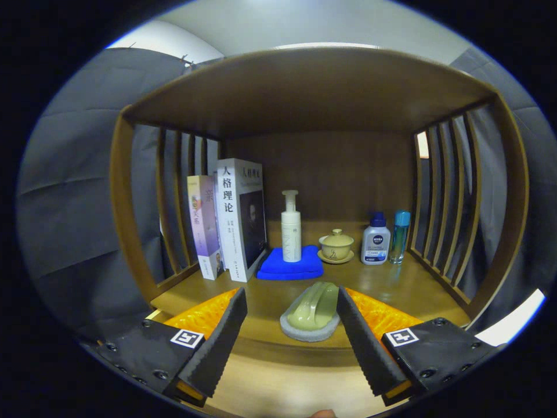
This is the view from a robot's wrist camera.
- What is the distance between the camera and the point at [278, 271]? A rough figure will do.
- About 0.36 metres
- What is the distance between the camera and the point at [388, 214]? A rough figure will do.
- About 0.43 metres
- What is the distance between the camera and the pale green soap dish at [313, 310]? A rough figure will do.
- About 0.19 metres
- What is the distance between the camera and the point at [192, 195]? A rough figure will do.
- About 0.33 metres
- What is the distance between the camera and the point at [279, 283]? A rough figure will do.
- About 0.34 metres
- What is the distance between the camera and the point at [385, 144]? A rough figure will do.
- About 0.41 metres
